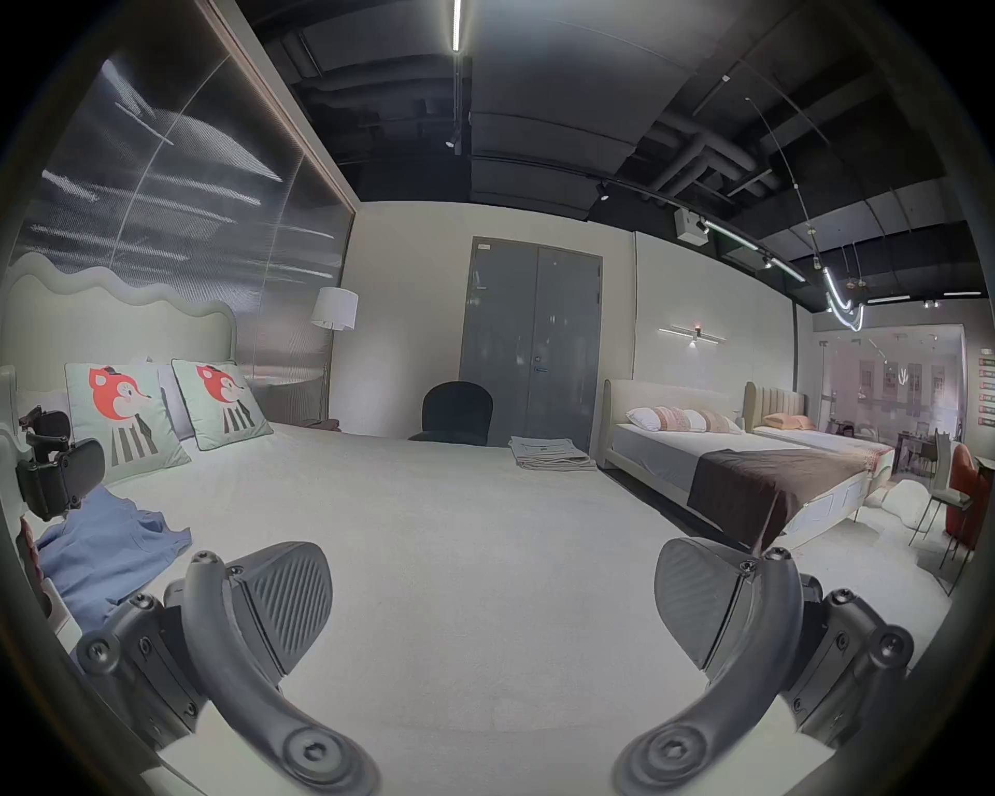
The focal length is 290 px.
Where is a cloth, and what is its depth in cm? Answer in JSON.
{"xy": [534, 454], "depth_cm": 112.7}
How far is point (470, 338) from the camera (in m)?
2.847
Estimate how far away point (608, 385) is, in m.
2.888
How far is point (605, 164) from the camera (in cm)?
187.7
